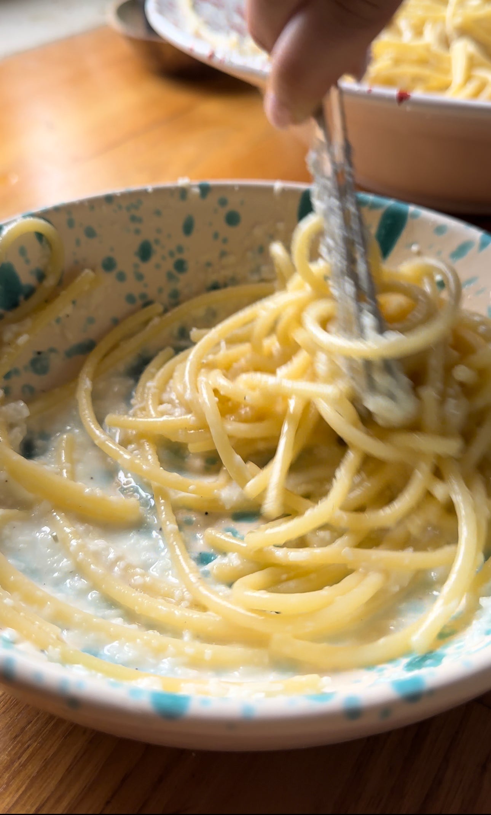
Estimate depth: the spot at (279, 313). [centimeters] 39.2 centimeters
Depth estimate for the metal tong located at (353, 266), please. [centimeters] 33.4 centimeters
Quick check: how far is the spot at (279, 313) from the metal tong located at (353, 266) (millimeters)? 63 millimeters
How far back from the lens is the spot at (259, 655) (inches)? 11.8 inches
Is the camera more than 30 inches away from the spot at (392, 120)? no
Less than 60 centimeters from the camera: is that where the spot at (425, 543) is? yes
